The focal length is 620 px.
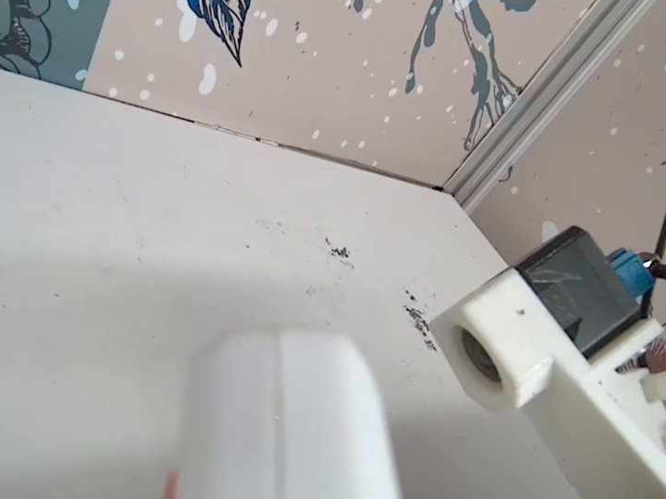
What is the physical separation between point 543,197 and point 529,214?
0.091ft

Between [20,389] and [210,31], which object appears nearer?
[20,389]

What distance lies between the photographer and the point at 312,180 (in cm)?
62.6

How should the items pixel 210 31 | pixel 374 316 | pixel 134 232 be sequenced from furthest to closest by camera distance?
pixel 210 31
pixel 374 316
pixel 134 232

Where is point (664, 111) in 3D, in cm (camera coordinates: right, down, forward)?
(38.1, -14.8, 76.6)

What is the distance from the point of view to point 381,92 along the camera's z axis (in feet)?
2.385

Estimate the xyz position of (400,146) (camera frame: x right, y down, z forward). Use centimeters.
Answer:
(8.3, -12.1, 81.0)

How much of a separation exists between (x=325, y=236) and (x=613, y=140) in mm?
440

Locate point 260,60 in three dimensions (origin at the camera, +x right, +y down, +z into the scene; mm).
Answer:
(-72, -170, 609)

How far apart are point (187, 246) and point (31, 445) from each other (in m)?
0.188

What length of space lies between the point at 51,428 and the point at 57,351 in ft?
0.138

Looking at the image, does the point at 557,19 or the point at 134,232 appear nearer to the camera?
the point at 134,232

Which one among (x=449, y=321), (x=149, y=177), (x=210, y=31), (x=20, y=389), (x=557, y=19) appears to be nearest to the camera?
(x=449, y=321)

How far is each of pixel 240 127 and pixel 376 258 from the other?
192 millimetres

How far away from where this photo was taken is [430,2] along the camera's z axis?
26.53 inches

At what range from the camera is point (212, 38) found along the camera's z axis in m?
0.563

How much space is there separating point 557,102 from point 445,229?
0.783 ft

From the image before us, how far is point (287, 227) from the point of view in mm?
531

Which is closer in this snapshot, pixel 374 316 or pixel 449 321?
pixel 449 321

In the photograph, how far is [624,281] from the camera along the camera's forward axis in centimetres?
19.3

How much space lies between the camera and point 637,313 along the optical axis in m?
0.183

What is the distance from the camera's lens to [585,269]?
18.2 cm

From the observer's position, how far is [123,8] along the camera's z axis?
50.0 centimetres
